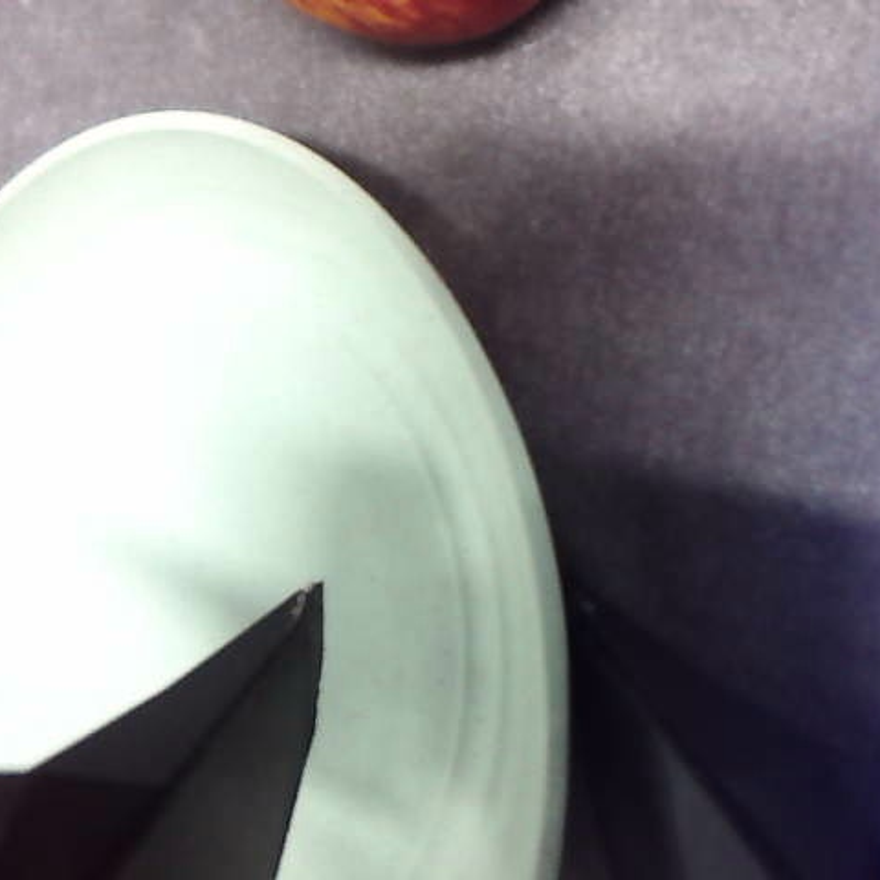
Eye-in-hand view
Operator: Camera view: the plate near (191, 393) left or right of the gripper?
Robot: left
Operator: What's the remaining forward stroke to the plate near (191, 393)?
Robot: approx. 5.9 cm
